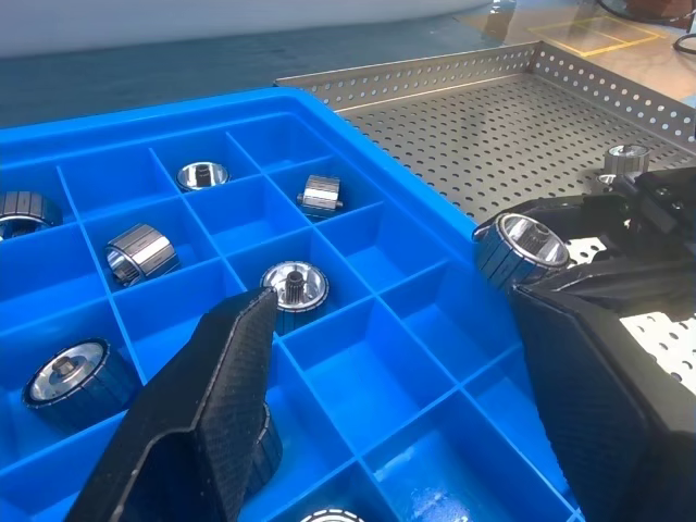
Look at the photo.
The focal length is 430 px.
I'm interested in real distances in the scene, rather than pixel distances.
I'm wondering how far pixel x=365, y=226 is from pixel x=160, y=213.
~11.6 centimetres

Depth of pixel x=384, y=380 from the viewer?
~20.8 centimetres

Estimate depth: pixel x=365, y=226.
~25.8 centimetres

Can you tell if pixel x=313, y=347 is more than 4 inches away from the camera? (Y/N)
Y

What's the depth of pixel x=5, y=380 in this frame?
~17.6 centimetres

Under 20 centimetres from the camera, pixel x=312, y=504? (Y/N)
Y

